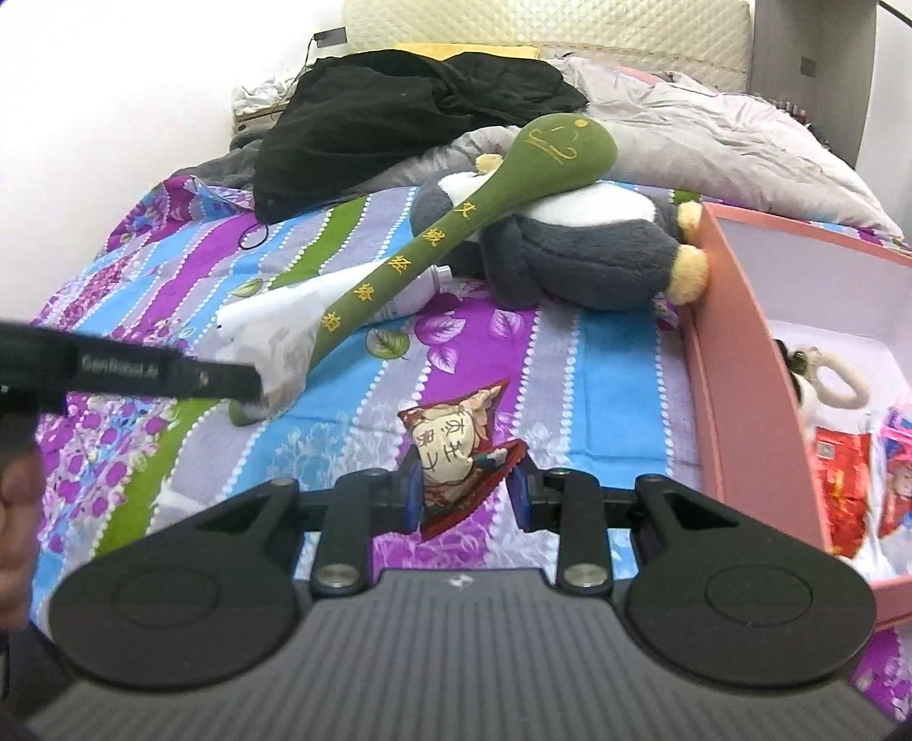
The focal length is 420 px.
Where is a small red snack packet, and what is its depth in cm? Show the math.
Location: (451, 433)
Endpoints: (447, 400), (478, 505)
Span in pixels = sqrt((478 - 447)^2 + (505 - 400)^2) = 109 px
Physical span ≈ 4.0 cm
Depth = focal length * physical span / span in pixels = 420 * 4.0 / 109 = 15.4 cm
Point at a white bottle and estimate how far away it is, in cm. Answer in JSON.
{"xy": [321, 289], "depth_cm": 37.6}
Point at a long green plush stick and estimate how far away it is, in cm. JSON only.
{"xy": [562, 153], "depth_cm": 35.7}
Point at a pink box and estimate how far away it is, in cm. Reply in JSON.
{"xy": [777, 271], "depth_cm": 33.7}
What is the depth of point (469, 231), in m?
0.361
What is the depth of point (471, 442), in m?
0.143
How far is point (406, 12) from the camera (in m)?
1.411
